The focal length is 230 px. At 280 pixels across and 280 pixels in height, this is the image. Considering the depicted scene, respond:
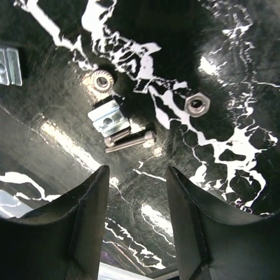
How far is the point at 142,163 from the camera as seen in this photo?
0.164 meters

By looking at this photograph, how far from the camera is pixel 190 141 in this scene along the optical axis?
0.150 m

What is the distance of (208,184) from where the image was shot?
0.170 metres

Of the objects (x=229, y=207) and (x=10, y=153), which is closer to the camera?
(x=229, y=207)

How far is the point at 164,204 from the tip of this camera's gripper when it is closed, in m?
0.052

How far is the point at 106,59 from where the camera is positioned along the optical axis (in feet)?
0.412

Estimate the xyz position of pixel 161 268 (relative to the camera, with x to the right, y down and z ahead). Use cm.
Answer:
(2.3, 13.6, 23.9)

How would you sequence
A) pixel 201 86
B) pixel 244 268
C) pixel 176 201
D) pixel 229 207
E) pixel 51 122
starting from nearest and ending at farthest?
pixel 244 268, pixel 229 207, pixel 176 201, pixel 201 86, pixel 51 122

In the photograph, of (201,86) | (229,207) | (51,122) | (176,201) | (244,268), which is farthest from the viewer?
(51,122)

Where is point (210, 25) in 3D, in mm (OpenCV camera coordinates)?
(35, -57, 113)

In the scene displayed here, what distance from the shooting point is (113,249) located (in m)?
0.227

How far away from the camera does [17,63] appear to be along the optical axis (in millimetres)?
124

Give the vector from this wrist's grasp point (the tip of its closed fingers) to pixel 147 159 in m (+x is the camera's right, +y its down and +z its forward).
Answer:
(0.007, -0.007, 0.012)

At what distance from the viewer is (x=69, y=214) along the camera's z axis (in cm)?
7.3

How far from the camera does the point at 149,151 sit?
0.517 feet

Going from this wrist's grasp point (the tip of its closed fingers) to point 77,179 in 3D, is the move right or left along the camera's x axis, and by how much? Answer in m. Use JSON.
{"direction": "left", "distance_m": 0.046}

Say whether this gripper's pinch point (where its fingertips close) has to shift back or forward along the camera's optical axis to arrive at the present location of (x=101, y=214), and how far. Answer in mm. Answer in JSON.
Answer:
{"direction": "back", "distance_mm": 32}

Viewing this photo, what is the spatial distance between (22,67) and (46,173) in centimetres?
8.1

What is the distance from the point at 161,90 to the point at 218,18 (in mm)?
45

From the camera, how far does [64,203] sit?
8.5 centimetres

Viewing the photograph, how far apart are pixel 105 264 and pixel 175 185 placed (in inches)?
6.93

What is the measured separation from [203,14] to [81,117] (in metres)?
0.089

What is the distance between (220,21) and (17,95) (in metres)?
0.123

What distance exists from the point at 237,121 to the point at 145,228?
0.408 ft

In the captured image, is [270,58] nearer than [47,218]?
No

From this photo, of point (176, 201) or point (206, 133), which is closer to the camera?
point (176, 201)

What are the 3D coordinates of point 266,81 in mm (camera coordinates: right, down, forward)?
(70, -32, 126)
